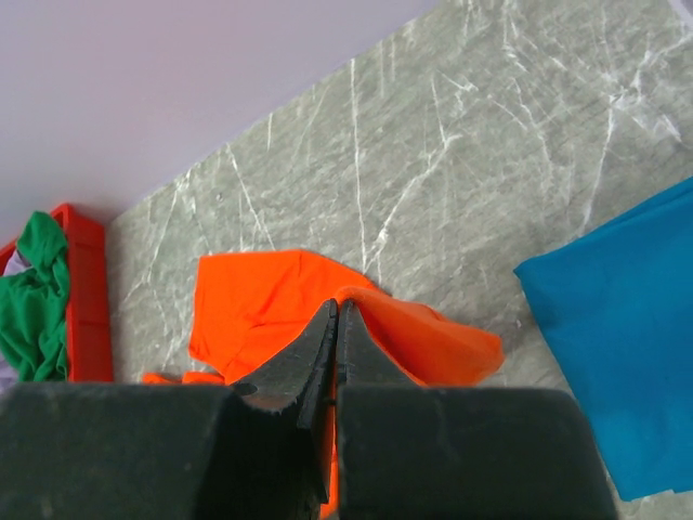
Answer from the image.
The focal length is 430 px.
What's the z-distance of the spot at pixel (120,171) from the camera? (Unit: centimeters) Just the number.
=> 69.8
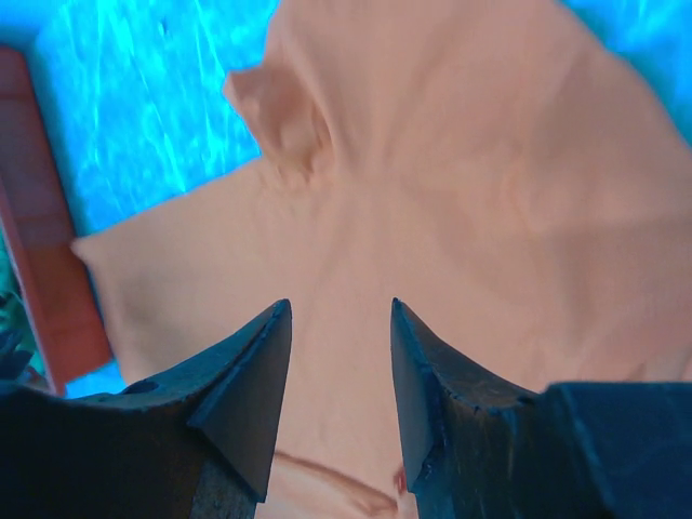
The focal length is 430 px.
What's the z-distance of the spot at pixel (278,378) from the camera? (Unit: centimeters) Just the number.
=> 12.6
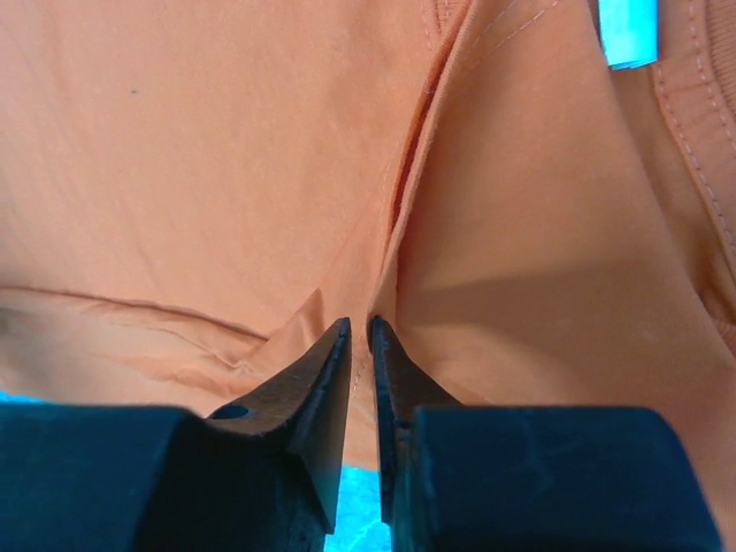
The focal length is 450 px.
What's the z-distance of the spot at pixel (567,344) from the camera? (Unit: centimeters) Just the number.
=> 14.3
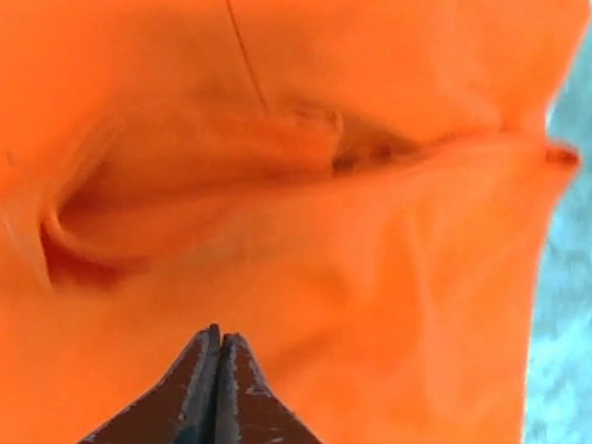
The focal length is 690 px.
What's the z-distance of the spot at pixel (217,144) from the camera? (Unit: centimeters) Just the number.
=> 20.9
